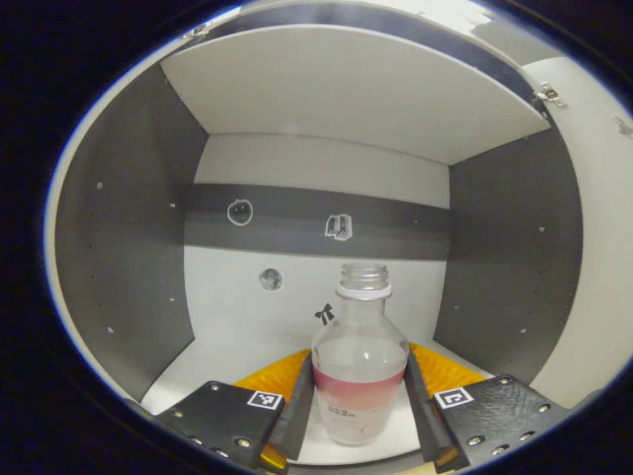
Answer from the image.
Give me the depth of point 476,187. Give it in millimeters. The depth is 288mm.
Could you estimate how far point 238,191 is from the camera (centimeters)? About 32.0cm from the camera.
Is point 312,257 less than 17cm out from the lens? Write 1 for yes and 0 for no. 0
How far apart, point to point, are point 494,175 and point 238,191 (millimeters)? Somewhere around 426mm.
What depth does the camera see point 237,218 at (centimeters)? Point 237,218 sits about 32.1cm away.
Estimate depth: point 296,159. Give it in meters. 0.323m from the camera.
